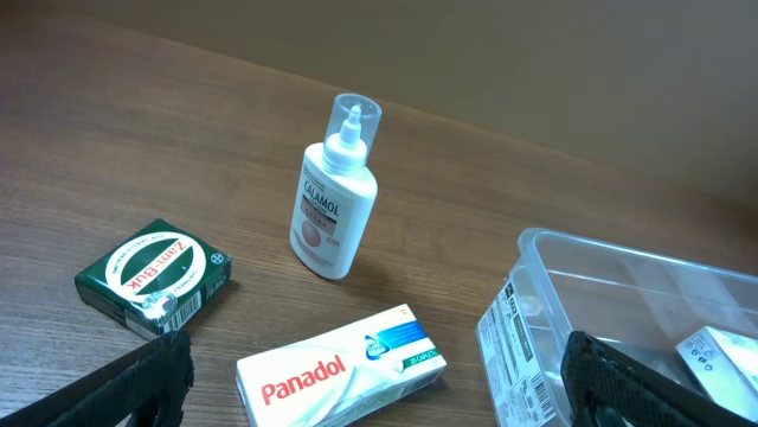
Query: Which of these is closer to the viewer: the container at (624, 294) or the green Zam-Buk box?
A) the container
B) the green Zam-Buk box
Result: B)
Query: How wide do my fingers need to spread to hold the white Calamol bottle?
A) 0.108 meters
B) 0.056 meters
Result: B)
Query: What's the depth to the white Calamol bottle?
A) 0.373 meters
B) 0.249 meters
Result: B)
